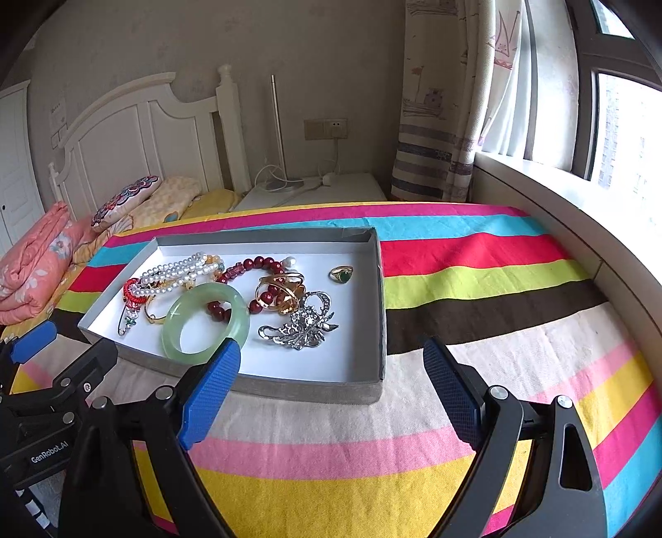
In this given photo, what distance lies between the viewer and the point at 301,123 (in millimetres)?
927

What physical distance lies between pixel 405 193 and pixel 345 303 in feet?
2.14

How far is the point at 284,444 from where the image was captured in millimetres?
126

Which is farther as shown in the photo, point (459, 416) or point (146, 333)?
point (146, 333)

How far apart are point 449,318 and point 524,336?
0.07 meters

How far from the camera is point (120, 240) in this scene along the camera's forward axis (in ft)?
1.26

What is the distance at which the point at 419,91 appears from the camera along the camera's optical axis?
23.08 inches

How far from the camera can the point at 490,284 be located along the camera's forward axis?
22.6 centimetres

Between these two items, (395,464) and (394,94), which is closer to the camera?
(395,464)

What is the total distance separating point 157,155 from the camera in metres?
0.91

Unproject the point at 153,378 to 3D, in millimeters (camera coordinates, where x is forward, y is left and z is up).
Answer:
(158, 147, -86)

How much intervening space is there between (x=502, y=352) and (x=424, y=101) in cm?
73.4

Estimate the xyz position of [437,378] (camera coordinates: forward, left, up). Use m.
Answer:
(0.093, -0.044, -0.044)

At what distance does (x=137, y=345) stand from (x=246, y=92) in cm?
106.0

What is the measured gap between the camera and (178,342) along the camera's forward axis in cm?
17.5

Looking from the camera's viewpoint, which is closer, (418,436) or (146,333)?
(418,436)

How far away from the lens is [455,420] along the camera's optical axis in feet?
0.24

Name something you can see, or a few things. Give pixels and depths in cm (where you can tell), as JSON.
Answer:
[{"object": "dark red bead bracelet", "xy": [260, 265]}, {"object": "striped cloth", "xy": [496, 265], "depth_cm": 25.1}]
